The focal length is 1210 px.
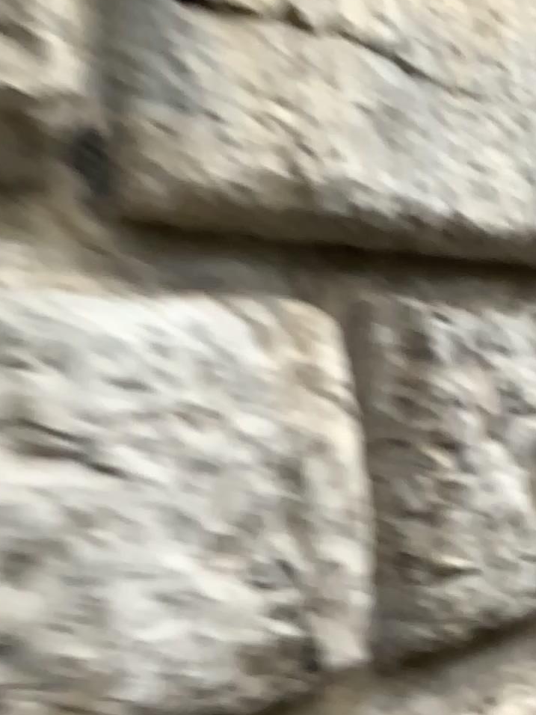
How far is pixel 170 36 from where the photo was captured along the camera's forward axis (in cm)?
97

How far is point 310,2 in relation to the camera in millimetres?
1069

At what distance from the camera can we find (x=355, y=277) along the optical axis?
1.25m

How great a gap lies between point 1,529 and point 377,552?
451 millimetres

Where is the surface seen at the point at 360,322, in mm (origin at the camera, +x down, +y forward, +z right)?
(-35, 1183, 91)

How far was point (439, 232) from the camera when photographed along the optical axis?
1.26 meters

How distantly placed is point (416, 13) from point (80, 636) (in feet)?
2.34

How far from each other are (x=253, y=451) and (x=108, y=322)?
17 centimetres

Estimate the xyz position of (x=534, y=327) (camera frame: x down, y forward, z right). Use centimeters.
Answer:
(-3, 140, 31)

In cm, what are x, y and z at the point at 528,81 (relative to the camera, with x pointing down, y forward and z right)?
(-32, 138, 30)

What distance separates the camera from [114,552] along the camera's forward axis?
0.86 m

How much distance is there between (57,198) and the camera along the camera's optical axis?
0.96 m

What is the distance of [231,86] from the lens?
3.30ft

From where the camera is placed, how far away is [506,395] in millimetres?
1269

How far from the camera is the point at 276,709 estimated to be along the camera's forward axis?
1.10 meters
